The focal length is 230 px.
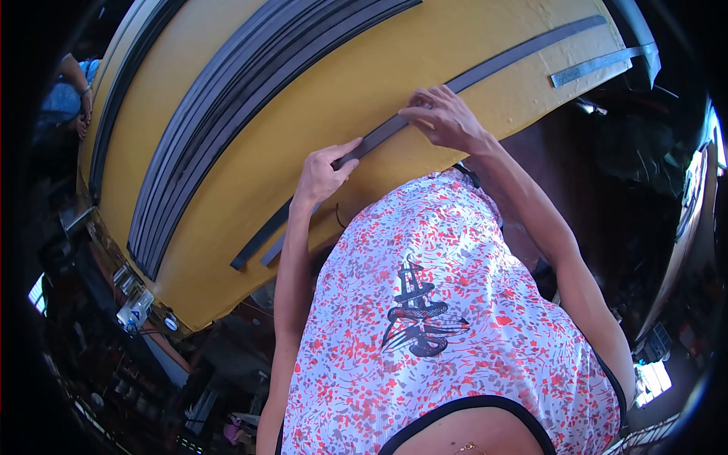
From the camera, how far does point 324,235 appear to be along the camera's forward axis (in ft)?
1.645

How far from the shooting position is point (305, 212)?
373 mm

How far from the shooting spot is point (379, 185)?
0.459 meters

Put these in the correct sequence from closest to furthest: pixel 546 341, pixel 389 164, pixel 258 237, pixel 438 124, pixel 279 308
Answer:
pixel 546 341
pixel 438 124
pixel 279 308
pixel 389 164
pixel 258 237

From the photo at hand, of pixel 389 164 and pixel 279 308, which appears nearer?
pixel 279 308

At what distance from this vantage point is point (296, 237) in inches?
14.52

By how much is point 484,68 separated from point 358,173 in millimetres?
329

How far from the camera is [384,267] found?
0.270 m

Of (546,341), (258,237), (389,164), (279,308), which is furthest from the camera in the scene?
(258,237)

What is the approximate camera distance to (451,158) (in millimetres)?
425

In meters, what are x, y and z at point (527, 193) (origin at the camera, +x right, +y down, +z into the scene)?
(0.236, -0.055, 0.308)

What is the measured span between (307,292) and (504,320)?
0.308 metres

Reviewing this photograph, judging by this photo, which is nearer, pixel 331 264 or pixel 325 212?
pixel 331 264

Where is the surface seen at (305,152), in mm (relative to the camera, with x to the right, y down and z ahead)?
(-143, -151, 434)

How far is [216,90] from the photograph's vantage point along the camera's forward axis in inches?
12.34

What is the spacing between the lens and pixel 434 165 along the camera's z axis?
0.438 meters

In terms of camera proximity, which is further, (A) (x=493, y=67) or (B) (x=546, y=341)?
(A) (x=493, y=67)

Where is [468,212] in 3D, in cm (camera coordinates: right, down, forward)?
(12.9, -2.2, 31.2)

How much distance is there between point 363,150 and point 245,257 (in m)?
0.416

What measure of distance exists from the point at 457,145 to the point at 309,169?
245 millimetres

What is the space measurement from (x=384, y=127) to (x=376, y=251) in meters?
0.238

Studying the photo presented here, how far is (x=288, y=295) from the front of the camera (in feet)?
1.178

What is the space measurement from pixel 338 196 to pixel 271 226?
0.187 meters
